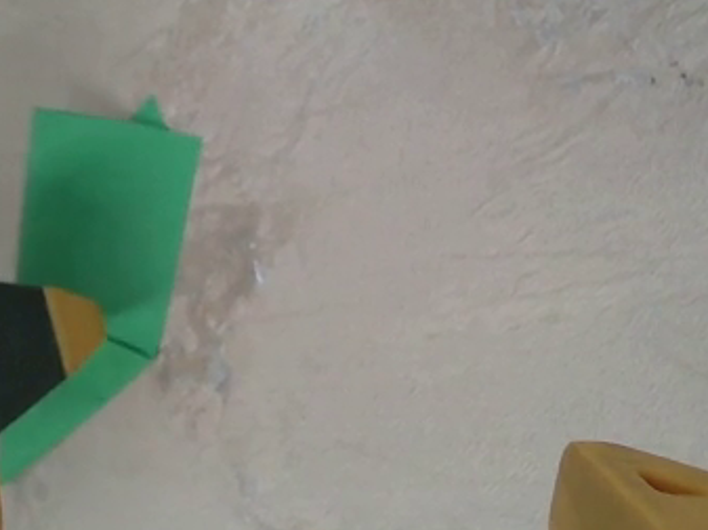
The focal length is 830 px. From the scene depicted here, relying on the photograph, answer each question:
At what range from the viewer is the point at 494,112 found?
26.2 centimetres

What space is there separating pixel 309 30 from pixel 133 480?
0.20 meters

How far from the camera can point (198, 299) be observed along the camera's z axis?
1.121 ft

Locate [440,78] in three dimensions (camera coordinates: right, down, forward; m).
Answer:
(0.028, -0.062, 0.275)

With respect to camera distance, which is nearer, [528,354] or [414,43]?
[528,354]

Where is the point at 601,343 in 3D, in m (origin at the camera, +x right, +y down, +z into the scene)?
(0.068, 0.021, 0.240)

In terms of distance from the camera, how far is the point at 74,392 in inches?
14.82

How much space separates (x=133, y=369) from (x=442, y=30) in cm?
19.9

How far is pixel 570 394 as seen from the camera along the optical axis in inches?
9.63

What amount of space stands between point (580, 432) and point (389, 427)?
0.212ft

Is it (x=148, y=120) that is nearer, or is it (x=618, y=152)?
(x=618, y=152)

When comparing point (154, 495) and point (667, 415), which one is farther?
point (154, 495)

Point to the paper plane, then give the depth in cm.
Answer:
(103,219), 38.5 cm

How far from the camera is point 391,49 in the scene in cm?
28.8

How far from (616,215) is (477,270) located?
1.80 inches

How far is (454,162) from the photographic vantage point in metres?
0.27

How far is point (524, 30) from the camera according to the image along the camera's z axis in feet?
0.84

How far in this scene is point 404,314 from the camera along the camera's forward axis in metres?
0.28
